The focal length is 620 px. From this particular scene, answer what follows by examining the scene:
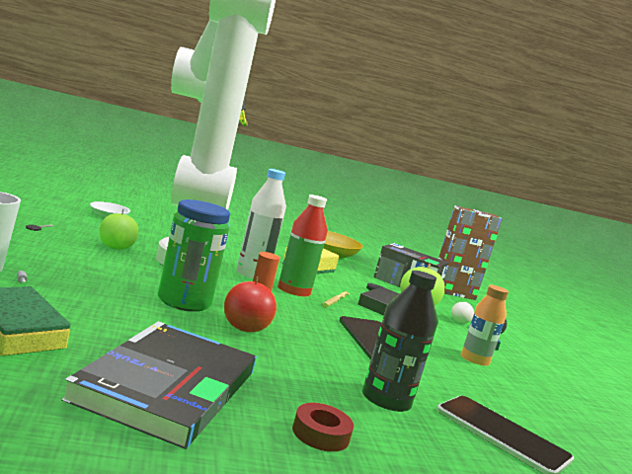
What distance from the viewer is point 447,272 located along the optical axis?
4.347ft

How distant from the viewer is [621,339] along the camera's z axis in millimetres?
1345

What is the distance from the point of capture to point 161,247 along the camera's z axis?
103.6 centimetres

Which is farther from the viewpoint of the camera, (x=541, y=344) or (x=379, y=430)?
(x=541, y=344)

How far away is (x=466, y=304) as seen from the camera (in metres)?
1.143

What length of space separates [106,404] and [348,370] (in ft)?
1.127

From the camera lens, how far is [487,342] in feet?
3.148

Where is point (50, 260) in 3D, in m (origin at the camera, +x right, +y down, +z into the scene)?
(-0.403, 0.035, 0.928)

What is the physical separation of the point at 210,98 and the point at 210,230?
25.7 centimetres

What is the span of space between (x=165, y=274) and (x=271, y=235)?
263 millimetres

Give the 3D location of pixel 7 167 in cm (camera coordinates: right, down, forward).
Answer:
(-73.8, -16.7, 145.5)

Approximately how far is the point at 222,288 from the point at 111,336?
0.944ft

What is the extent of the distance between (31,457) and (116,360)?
153 millimetres

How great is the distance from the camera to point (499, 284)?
1561 mm

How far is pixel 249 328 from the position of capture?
2.730 feet

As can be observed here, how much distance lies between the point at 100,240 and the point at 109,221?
7.0cm

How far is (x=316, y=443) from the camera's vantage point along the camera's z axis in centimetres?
61.3

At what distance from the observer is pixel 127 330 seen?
76.2cm

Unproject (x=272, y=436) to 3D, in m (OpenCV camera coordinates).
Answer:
(-0.044, 0.197, 0.614)
